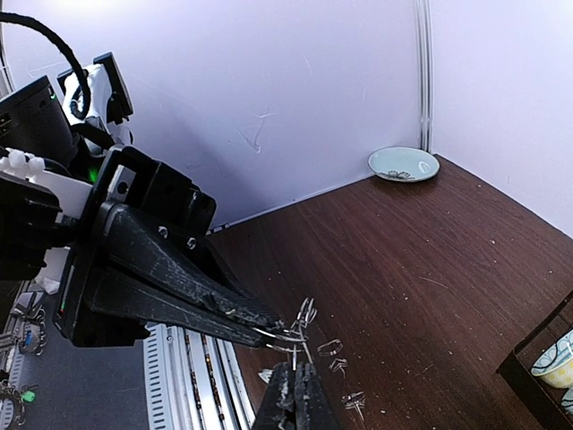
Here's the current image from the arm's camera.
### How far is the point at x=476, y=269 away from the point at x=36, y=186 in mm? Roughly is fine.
591 mm

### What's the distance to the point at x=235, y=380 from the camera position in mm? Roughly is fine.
393 mm

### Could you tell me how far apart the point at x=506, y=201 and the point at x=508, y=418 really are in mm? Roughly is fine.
510 mm

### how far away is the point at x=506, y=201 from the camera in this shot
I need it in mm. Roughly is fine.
604 mm

